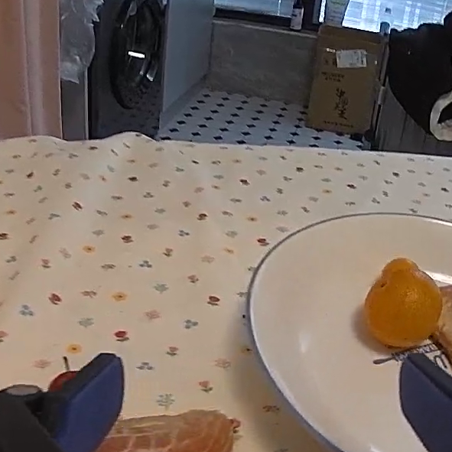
**Question:** If the orange near (404, 305) stays put and the peeled citrus segment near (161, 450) is nudged so they touch, which way is the peeled citrus segment nudged, right or left, as the camera sees it?
**Answer:** right

**Question:** To line the peeled citrus segment up horizontally with the orange near (404, 305) in the image, which way should it not slide, right or left?
**Answer:** left

**Question:** If a hook dragged the white plate near (331, 371) horizontally until it reached the nearer side edge of the picture, would it move right or left?
**Answer:** right

